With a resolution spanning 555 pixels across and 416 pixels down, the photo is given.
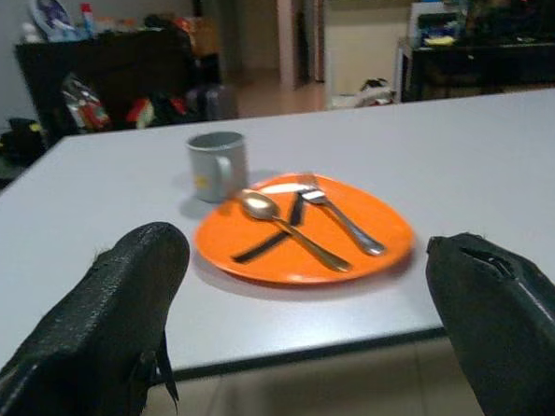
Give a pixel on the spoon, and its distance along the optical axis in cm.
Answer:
(281, 221), 42.1 cm

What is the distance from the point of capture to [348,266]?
1.165 feet

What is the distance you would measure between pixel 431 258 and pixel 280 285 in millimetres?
248

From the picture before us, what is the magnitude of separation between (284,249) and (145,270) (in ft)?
1.023

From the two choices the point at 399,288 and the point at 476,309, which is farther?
the point at 399,288

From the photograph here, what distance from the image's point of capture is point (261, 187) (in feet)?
1.607

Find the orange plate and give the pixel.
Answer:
(385,240)

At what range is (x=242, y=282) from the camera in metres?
0.350

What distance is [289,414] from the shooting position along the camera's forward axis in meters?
0.926

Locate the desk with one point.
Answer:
(496,165)

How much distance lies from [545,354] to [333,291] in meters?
0.277

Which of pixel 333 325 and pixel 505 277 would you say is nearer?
pixel 505 277

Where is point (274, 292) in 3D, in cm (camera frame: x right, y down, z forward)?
(-0.3, 7.4, 33.6)

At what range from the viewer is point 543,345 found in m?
0.063

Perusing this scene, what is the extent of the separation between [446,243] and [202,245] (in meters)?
0.310

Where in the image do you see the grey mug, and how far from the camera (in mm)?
(218, 165), 451 mm

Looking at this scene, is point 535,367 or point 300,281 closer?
point 535,367

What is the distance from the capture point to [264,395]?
965 mm

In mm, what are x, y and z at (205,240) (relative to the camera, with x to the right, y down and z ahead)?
(-74, 33, 392)

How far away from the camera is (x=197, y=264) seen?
0.374 metres

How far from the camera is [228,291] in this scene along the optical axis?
13.42 inches
